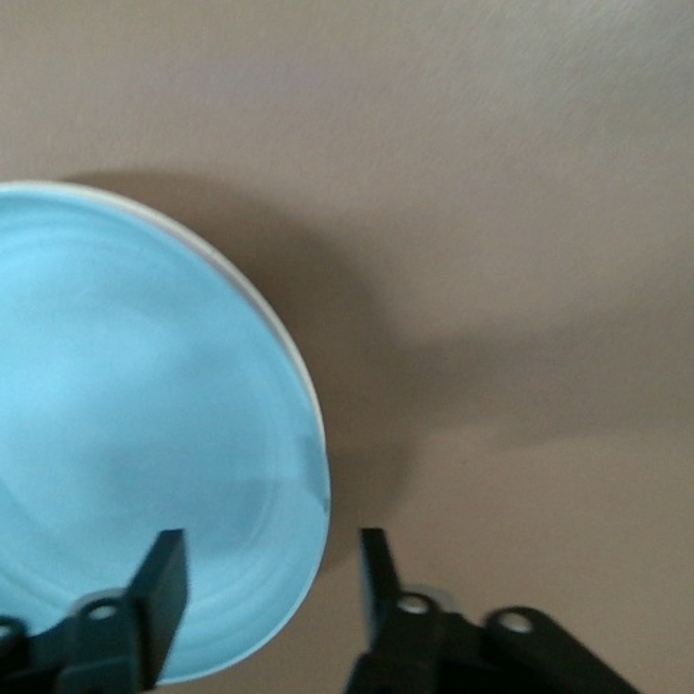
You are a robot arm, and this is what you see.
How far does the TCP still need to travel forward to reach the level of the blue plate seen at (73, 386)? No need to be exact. 5 cm.
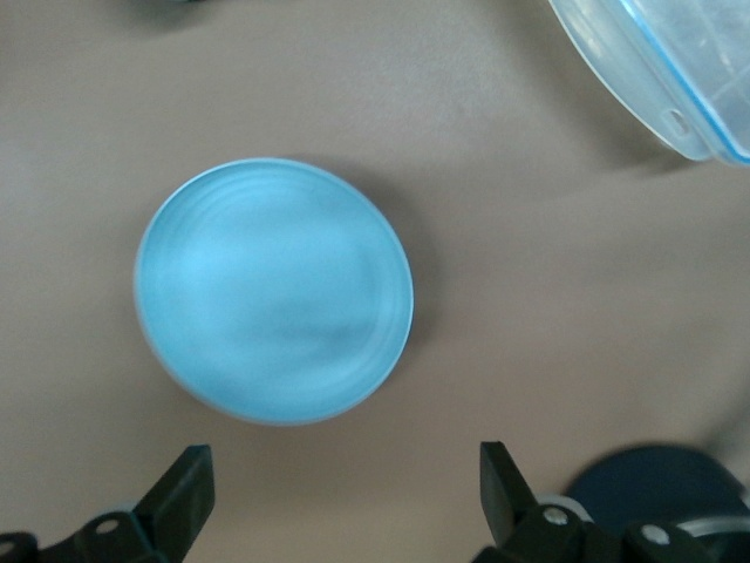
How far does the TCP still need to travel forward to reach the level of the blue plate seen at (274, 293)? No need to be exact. 18 cm.
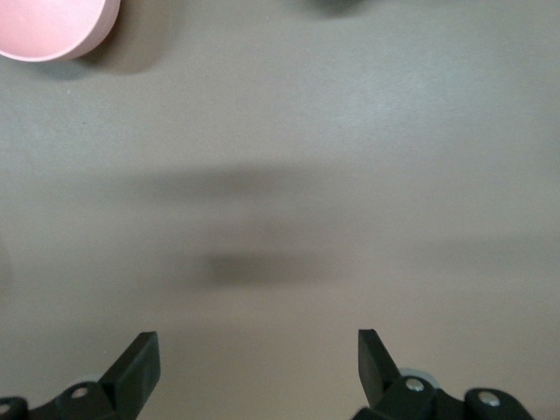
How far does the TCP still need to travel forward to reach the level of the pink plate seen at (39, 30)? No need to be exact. 16 cm.
